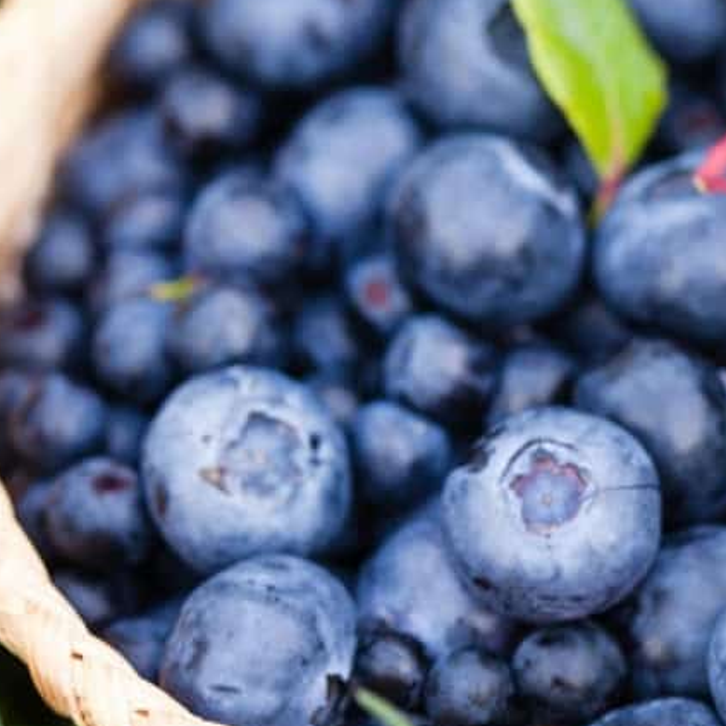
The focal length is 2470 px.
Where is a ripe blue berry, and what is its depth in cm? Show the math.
Location: (554, 515)
Edge pixels: (458, 566), (652, 463)
Size in the image = √((652 - 458)² + (566 - 463)²) = 220 px
True size ≈ 1.5 cm
Depth = focal length × true size / size in the image = 2470 × 1.5 / 220 = 16.8 cm
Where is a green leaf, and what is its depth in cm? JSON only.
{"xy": [580, 30], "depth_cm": 19.6}
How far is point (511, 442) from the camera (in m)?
0.175
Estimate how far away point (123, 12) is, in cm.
21.4
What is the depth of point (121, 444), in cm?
19.2
